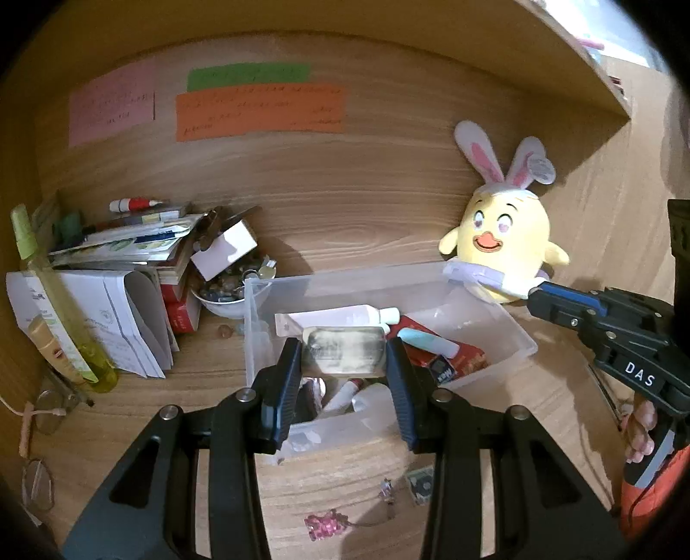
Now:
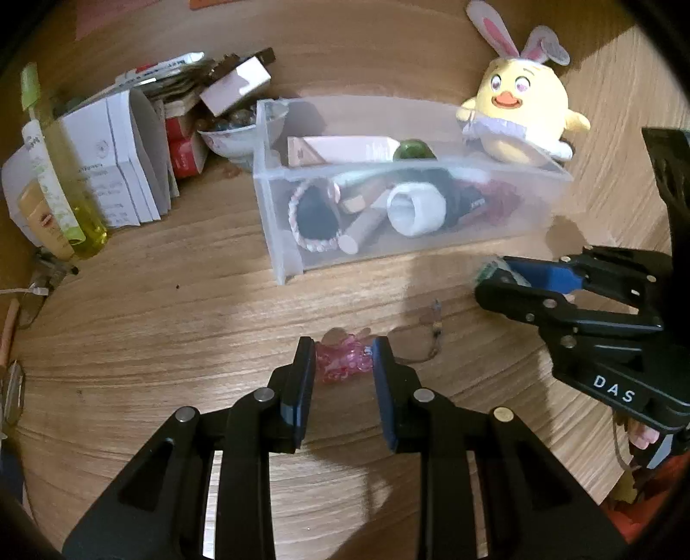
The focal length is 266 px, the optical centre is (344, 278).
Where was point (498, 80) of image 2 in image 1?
[481, 217]
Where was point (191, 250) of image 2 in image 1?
hidden
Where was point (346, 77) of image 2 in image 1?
[331, 224]
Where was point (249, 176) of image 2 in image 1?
[240, 340]
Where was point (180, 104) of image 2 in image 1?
[172, 274]
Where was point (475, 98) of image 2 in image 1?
[458, 230]
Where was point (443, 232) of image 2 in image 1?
hidden
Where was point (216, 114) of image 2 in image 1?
[207, 279]
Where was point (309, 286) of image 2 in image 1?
[296, 467]
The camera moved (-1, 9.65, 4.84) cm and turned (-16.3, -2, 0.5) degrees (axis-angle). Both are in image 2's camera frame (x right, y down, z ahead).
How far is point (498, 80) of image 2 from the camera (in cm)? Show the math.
Same point in image 1: (481, 217)
Lens distortion: too large to triangulate
Depth by eye ≈ 24.2 cm
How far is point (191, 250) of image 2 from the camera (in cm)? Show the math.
Same point in image 1: hidden, so can't triangulate
Depth by eye ≈ 18.2 cm
